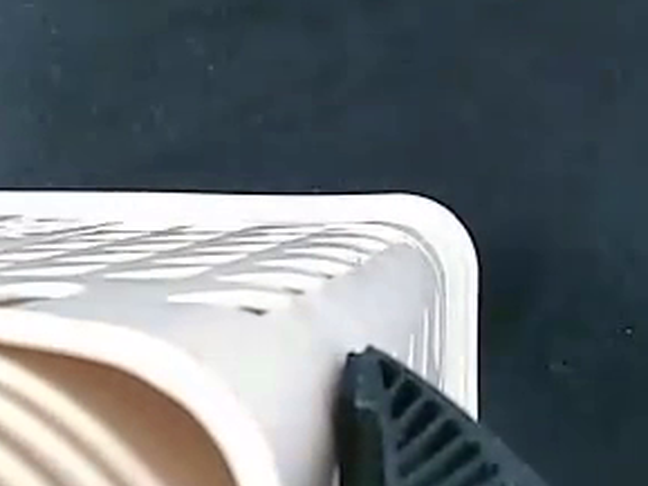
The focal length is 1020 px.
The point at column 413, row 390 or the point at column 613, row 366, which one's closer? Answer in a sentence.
The point at column 413, row 390 is nearer.
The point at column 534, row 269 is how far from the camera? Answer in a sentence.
It's about 0.289 meters away.
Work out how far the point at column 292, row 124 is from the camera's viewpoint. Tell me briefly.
Close to 0.292 meters.
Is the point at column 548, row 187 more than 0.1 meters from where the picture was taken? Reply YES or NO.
YES
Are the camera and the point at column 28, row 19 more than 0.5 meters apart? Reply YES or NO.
NO
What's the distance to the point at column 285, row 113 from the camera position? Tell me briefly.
Roughly 0.292 meters.
